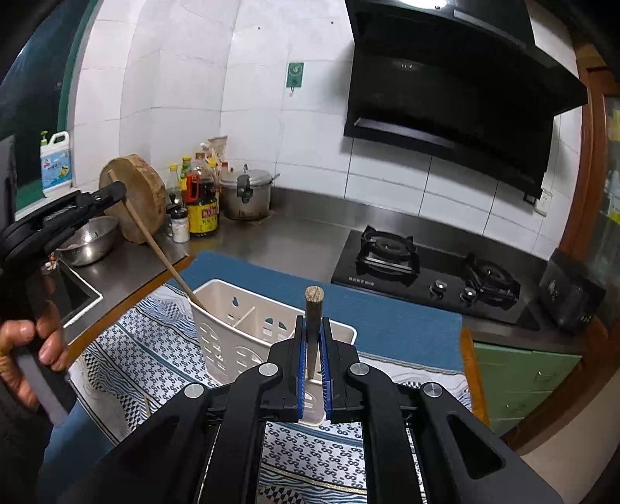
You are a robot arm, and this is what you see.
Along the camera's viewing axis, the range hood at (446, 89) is 23 in out.
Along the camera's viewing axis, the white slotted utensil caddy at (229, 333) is 9 in out.
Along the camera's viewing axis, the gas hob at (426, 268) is 30 in out.
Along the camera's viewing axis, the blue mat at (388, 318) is 18 in out.
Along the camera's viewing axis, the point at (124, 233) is 27 in out.
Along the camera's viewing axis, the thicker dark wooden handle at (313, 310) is 4 in out.
